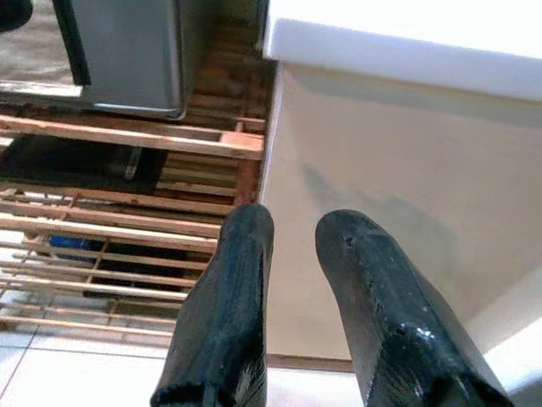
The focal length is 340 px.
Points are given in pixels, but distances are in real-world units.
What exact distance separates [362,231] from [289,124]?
0.264 m

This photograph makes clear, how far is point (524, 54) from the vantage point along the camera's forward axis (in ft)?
0.871

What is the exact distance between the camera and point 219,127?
415 mm

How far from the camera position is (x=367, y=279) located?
6.8 cm

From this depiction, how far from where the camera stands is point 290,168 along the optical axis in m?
0.367

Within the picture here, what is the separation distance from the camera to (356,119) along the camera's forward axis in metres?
0.317

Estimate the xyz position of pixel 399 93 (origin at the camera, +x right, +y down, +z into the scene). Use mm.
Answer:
(111, -91, 296)

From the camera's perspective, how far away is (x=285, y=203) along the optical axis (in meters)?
0.399

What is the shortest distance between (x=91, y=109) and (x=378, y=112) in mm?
317

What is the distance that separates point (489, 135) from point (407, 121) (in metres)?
0.078

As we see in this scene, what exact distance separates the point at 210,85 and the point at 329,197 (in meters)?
0.239

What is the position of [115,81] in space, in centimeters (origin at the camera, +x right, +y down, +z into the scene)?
(-17.1, -12.8, 37.5)

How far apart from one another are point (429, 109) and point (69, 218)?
0.512m

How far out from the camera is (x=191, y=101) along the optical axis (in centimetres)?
44.3

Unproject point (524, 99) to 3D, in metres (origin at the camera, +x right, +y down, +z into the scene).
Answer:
(0.214, -0.084, 0.288)

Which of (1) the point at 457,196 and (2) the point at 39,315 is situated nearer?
(1) the point at 457,196

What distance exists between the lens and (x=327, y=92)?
30.4 cm

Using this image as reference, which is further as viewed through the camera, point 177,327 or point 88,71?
point 88,71

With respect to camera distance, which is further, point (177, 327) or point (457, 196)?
point (457, 196)

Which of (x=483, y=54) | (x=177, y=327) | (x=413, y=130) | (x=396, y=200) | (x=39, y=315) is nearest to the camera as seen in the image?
(x=177, y=327)

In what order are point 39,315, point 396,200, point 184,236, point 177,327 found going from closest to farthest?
point 177,327 < point 396,200 < point 184,236 < point 39,315

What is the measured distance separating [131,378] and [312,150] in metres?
0.744

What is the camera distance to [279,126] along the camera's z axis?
1.102 ft
